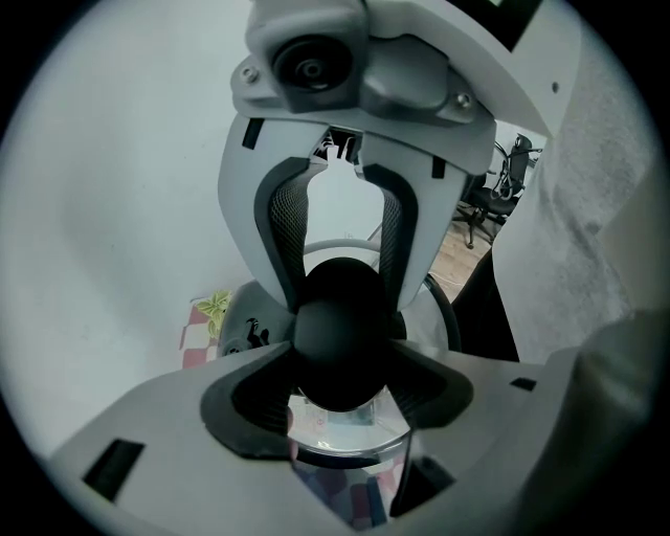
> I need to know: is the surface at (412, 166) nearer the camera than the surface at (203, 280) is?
Yes
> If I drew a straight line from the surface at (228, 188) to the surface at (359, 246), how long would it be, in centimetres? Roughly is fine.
14
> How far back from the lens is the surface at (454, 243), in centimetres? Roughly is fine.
134
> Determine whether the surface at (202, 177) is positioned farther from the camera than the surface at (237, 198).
Yes
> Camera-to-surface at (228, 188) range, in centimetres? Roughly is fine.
7
